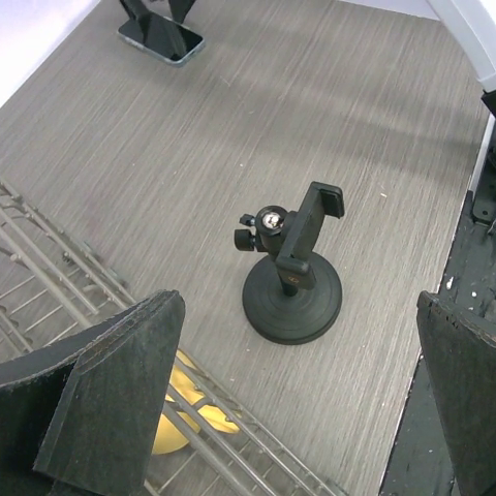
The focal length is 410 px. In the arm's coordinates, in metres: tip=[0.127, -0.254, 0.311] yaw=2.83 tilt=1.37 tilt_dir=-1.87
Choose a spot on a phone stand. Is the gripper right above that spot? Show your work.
Phone stand: at (308, 278)
Going straight down, the gripper lands at: (323, 404)
Gap right in the picture ≈ -0.003 m
Gap up in the picture ≈ 0.059 m
Picture right, in the arm's axes = (cos(yaw), sin(yaw)) = (cos(2.83), sin(2.83)) = (-0.952, 0.307)
Picture up, in the arm's axes = (-sin(yaw), cos(yaw)) = (-0.307, -0.952)
Move = gap right × picture right + gap up × picture up = -0.003 × (-0.952, 0.307) + 0.059 × (-0.307, -0.952) = (-0.015, -0.057) m
New position = tip + move = (0.127, -0.254) + (-0.015, -0.057) = (0.112, -0.311) m
Length of the move = √((-0.015)² + (-0.057)²) = 0.059 m
Lined up (within 0.02 m)? 0.059 ≥ 0.02, so no
